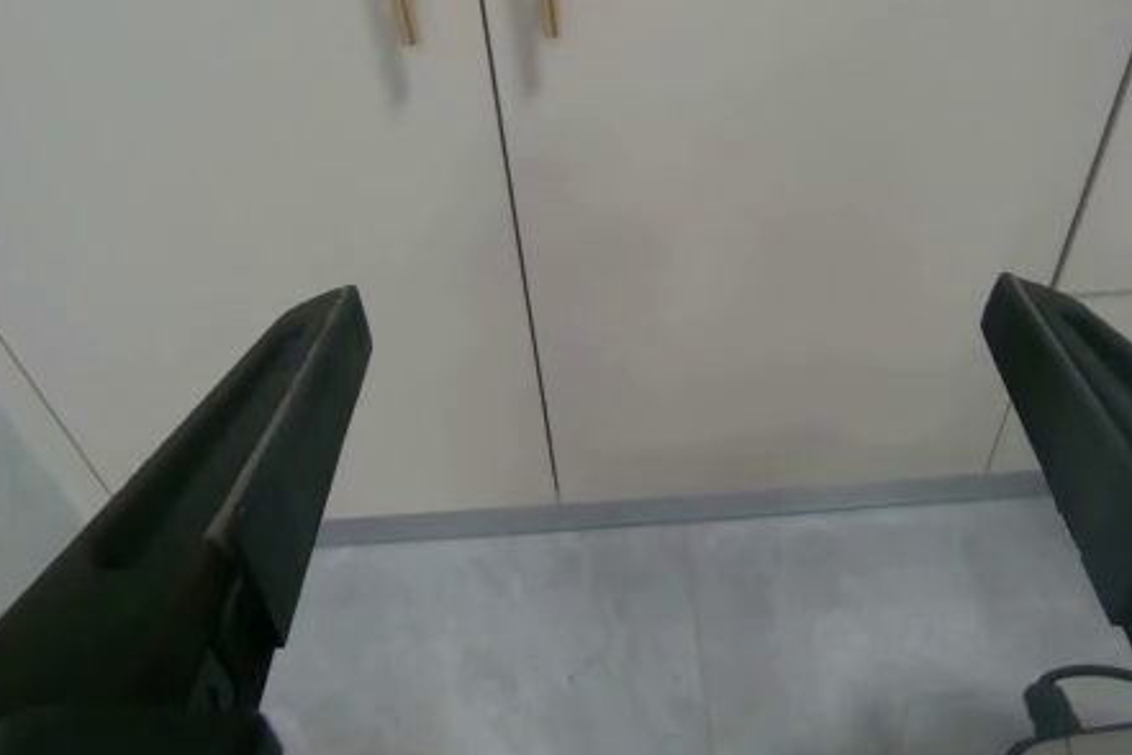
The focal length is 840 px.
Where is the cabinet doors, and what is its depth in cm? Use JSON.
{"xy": [802, 209], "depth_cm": 57.6}
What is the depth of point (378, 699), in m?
0.743
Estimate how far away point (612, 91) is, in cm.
51.0
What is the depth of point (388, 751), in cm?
71.1
